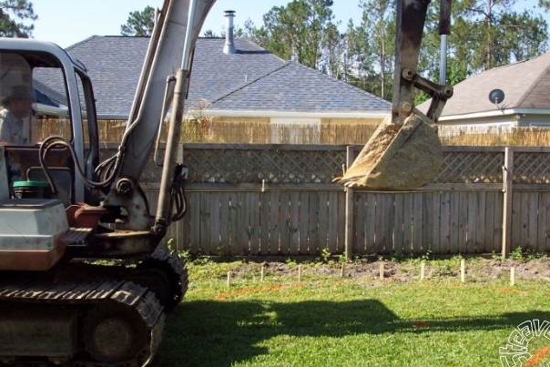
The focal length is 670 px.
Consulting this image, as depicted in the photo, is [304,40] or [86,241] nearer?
[86,241]

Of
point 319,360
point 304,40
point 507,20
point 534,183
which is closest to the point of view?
point 319,360

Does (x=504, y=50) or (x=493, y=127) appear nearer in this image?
(x=493, y=127)

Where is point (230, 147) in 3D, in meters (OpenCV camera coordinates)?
(-0.67, -0.54, 10.09)

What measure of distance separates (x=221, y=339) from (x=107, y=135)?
259 inches

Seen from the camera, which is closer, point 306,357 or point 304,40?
point 306,357

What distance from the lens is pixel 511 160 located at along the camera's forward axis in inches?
411

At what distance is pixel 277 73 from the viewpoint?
20.8 metres

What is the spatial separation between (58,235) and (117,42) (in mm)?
18627

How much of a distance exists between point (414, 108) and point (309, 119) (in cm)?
1273

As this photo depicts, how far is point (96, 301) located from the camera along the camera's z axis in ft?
17.2

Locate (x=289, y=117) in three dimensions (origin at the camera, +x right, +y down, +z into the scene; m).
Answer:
(0.39, -1.82, 18.53)

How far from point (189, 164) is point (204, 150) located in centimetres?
30

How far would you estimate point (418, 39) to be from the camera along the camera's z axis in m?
5.87

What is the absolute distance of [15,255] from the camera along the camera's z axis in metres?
5.17

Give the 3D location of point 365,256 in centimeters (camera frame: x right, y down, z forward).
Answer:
(141, 113, 1033)

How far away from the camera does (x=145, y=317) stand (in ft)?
16.8

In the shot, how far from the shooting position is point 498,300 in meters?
7.74

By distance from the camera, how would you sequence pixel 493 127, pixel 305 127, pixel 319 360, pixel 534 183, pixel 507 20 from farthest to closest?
1. pixel 507 20
2. pixel 493 127
3. pixel 305 127
4. pixel 534 183
5. pixel 319 360

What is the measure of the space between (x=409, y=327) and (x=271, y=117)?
12.4m

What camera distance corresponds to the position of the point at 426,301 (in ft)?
25.2

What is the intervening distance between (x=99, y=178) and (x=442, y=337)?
3.56 meters

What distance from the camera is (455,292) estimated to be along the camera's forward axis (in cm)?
823
